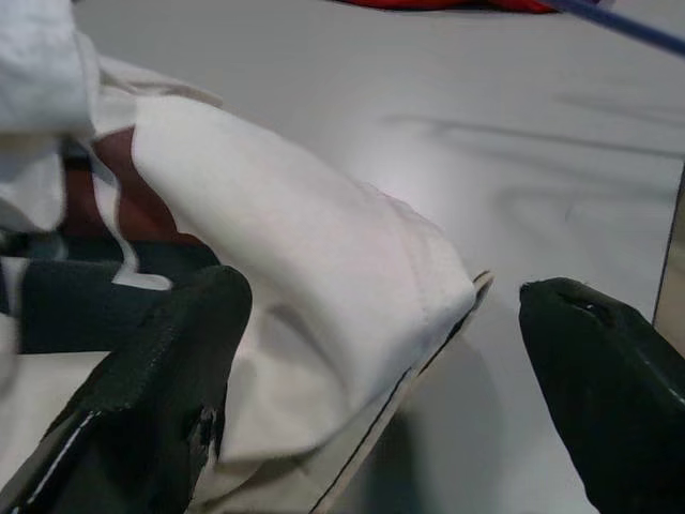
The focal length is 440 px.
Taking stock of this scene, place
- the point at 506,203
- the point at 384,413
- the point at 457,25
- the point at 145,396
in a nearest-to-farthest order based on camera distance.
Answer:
the point at 145,396, the point at 384,413, the point at 506,203, the point at 457,25

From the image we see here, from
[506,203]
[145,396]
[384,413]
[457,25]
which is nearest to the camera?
[145,396]

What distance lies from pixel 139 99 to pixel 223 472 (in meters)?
0.123

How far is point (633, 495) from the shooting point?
0.064 meters

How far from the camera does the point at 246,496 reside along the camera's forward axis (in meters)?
0.117

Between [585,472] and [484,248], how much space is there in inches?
4.57

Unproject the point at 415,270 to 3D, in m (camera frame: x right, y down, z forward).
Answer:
(0.018, 0.003, 0.112)

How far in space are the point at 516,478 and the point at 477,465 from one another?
1.1 cm

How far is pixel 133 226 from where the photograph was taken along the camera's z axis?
0.147 metres

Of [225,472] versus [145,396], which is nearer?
[145,396]

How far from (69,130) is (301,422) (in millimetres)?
115

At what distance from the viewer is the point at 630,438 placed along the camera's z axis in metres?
0.064

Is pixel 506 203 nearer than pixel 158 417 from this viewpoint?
No

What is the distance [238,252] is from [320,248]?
0.026 metres

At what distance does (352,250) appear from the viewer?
0.114m

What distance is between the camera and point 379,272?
110mm

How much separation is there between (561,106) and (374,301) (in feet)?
0.676

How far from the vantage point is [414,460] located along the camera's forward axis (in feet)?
0.417

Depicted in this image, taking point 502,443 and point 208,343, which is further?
point 502,443

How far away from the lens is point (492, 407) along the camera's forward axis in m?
0.136

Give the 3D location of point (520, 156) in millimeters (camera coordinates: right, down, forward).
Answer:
(89, -51, 220)

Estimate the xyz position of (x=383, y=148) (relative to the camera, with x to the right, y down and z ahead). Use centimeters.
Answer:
(2.1, -5.9, 23.6)

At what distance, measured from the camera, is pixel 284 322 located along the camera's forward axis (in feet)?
0.387
